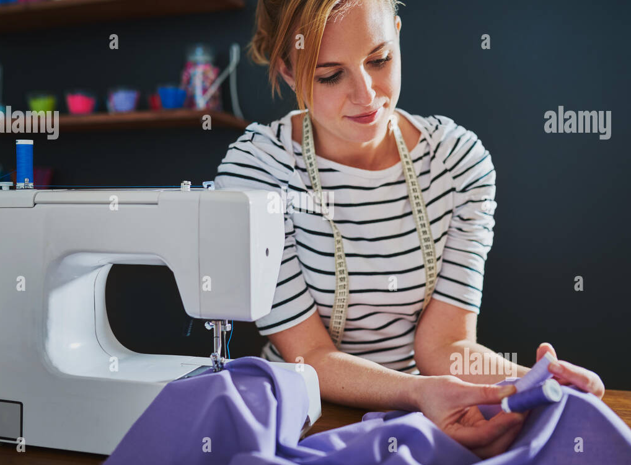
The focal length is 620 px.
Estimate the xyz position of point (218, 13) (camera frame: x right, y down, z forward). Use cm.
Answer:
(-42, -94, 267)

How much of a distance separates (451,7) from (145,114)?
126cm

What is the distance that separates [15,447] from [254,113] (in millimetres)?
1920

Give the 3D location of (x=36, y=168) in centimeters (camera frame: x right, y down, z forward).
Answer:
(-137, -31, 301)

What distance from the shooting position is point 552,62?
7.33ft

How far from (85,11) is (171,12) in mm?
375

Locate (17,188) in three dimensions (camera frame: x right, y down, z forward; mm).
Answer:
(-508, -75, 1048)

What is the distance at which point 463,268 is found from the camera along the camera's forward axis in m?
1.33

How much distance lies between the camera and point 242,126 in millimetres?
2593

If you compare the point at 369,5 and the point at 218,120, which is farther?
the point at 218,120

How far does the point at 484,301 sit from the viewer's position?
92.6 inches

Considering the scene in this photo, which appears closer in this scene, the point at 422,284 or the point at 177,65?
the point at 422,284

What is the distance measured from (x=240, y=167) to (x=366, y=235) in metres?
0.32

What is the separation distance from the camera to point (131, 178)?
9.42 ft

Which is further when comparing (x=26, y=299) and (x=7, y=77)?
(x=7, y=77)

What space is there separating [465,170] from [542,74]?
1.08 meters

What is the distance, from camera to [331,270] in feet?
4.45

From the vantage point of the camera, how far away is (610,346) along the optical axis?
2239 millimetres

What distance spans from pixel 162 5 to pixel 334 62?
1653mm

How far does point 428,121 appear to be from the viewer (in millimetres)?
1460

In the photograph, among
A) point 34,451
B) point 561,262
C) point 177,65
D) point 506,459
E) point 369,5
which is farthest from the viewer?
point 177,65

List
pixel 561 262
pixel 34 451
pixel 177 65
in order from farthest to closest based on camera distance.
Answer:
pixel 177 65 → pixel 561 262 → pixel 34 451

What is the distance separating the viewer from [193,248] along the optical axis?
92 centimetres
